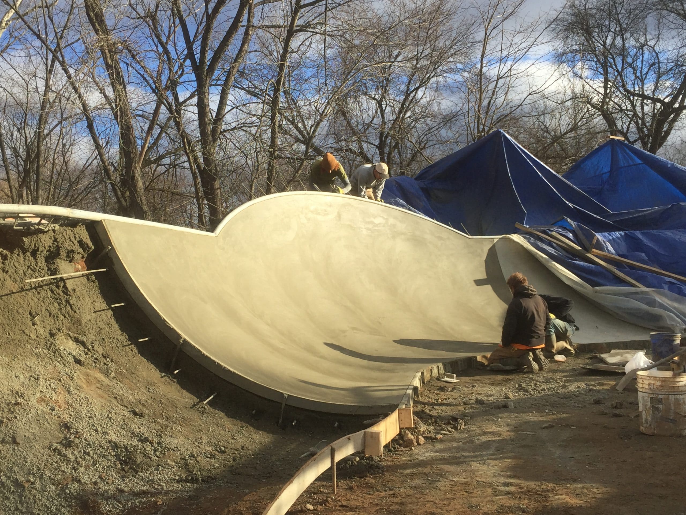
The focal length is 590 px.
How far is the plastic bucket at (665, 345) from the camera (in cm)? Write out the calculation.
Endpoints: (649, 337), (680, 337)
Actual size ≈ 32.3 cm
Apparent size = 680 − 649 = 31 px
Depth = focal length × actual size ÷ apparent size = 590 × 32.3 ÷ 31 = 614.7 cm
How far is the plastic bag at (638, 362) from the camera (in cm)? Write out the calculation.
Endpoints: (624, 369), (652, 360)
Actual size ≈ 27.8 cm
Apparent size = √((652 − 624)² + (369 − 360)²) = 29 px
Depth = focal length × actual size ÷ apparent size = 590 × 27.8 ÷ 29 = 565.6 cm
